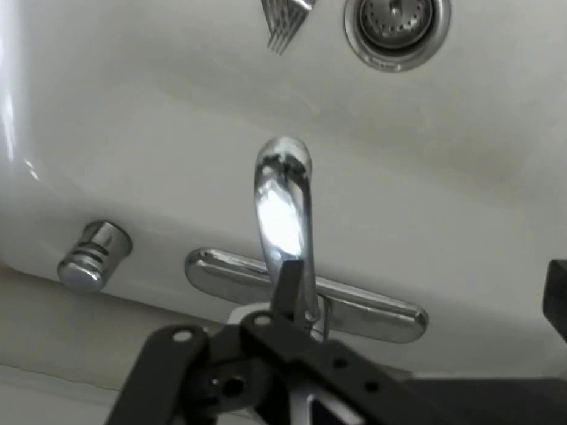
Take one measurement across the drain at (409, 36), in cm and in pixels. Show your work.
Physical span ≈ 11.2 cm
Edges: (346, 36), (446, 36)
Span in the image = 446 - 346 = 100 px
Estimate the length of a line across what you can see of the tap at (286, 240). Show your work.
Physical span ≈ 2.7 cm
Edges: (262, 243), (311, 237)
Span in the image = sqrt((311 - 262)^2 + (243 - 237)^2) = 49 px
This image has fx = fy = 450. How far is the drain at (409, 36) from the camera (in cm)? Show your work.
Depth = focal length * physical span / span in the image = 450 * 11.2 / 100 = 50.4 cm
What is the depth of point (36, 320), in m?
0.460
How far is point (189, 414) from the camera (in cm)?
9.5
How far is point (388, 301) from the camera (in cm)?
45.9
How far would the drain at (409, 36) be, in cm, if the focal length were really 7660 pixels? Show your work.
Depth = focal length * physical span / span in the image = 7660 * 11.2 / 100 = 857.9 cm
